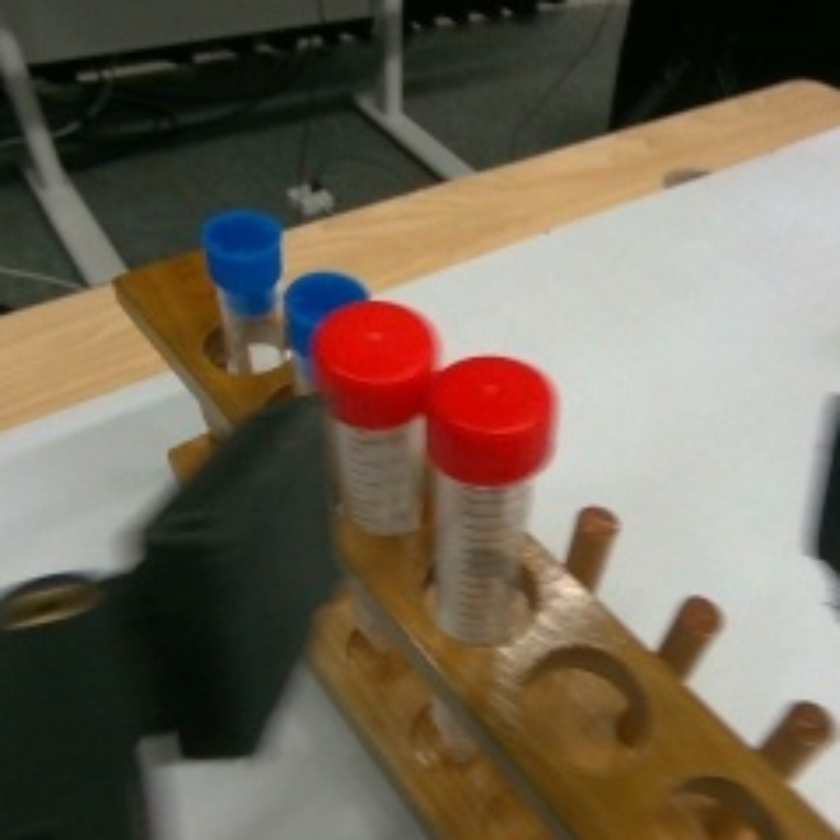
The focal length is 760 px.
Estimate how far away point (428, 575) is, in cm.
15.3
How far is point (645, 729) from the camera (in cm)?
13.6
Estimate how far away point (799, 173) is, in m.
0.485
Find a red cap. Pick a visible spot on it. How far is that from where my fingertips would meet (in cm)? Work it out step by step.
Where the fingertips would meet: at (572, 471), depth ≈ 11.4 cm
Red cap: at (488, 414), depth ≈ 11.7 cm
Forward = object depth - fingertip depth = 11.7 - 11.4 = 0.3 cm
Right of the fingertips ≈ -1.3 cm
Down from the fingertips ≈ -0.8 cm
Distance = √(forward² + right² + down²) = √(0.3² + (-1.3)² + (-0.8)²) = 1.6 cm
